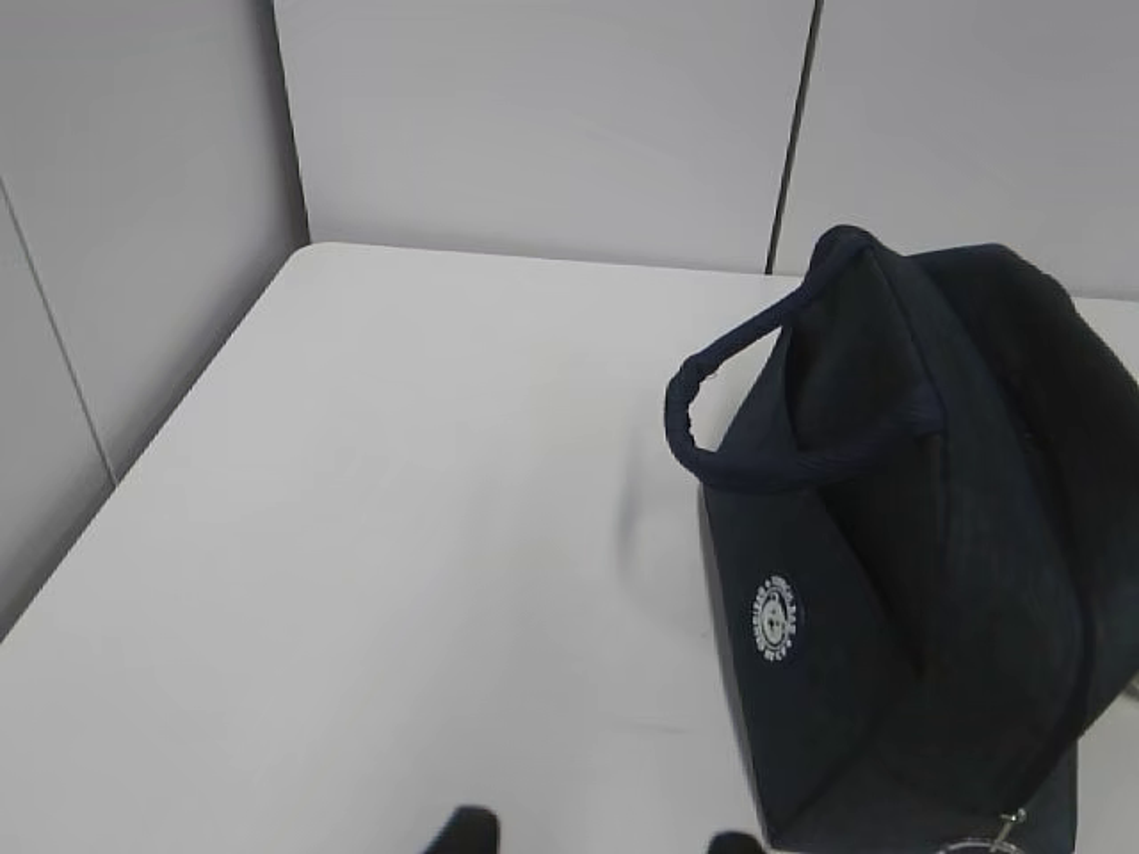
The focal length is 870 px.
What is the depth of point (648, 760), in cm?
38.3
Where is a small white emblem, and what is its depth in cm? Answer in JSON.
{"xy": [773, 612], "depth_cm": 37.0}
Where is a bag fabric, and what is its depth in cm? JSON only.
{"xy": [919, 479], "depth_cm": 28.5}
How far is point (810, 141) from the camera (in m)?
0.654
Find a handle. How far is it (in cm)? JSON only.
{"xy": [915, 417], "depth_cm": 29.0}
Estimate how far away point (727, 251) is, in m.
0.718
